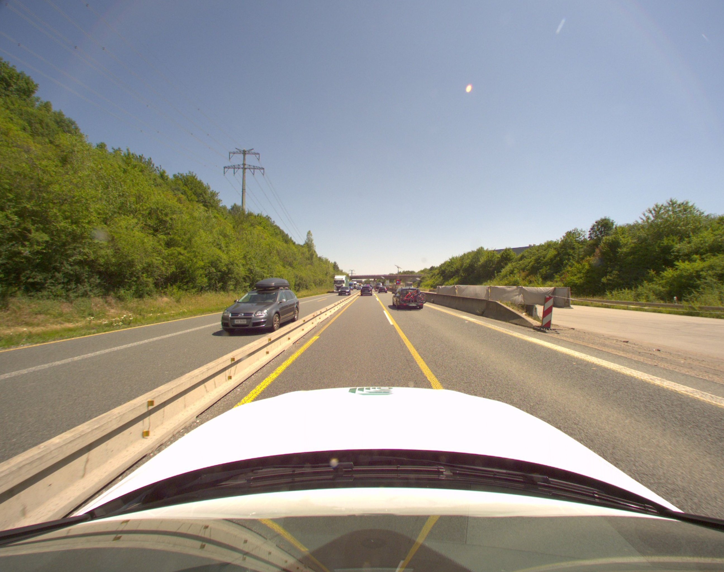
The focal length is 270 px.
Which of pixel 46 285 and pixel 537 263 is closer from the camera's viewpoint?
pixel 46 285

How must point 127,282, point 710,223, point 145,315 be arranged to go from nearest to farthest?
point 145,315
point 127,282
point 710,223

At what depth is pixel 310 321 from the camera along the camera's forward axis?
9733mm

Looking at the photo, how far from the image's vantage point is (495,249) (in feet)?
240

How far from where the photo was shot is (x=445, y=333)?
8.54m

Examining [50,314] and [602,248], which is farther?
[602,248]

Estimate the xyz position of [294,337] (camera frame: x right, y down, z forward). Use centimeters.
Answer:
(-198, 144, 742)

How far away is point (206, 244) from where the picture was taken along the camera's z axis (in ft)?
80.1

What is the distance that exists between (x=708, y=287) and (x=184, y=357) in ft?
115

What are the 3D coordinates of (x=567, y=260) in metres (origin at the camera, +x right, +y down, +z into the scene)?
(33.87, -4.01, 45.87)

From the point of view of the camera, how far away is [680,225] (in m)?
29.9

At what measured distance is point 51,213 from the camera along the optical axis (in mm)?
10563

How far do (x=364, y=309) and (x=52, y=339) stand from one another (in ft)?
43.7

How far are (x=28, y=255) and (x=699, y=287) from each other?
135 feet

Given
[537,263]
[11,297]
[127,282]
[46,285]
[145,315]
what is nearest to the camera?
[11,297]

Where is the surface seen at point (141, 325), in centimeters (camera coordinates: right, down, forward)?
(-935, 168, 1123)

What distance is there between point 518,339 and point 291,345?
6.17 metres

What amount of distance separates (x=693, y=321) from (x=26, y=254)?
1276 inches

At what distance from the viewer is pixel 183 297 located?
18.3 meters

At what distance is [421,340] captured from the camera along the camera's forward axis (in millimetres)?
7479

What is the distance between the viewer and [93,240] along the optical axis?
13.4 m

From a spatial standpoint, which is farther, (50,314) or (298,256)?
(298,256)

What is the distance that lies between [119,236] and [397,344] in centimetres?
1603
